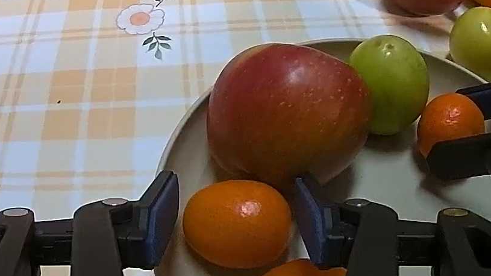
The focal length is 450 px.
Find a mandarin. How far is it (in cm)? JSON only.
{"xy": [237, 223], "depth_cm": 15.1}
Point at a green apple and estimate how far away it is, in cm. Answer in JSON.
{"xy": [391, 83], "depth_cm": 19.5}
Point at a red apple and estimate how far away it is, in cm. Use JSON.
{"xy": [285, 114], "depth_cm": 16.3}
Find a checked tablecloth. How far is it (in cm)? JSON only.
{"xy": [62, 5], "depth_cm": 28.9}
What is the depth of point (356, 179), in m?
0.203
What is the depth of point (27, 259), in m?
0.081
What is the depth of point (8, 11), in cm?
28.3
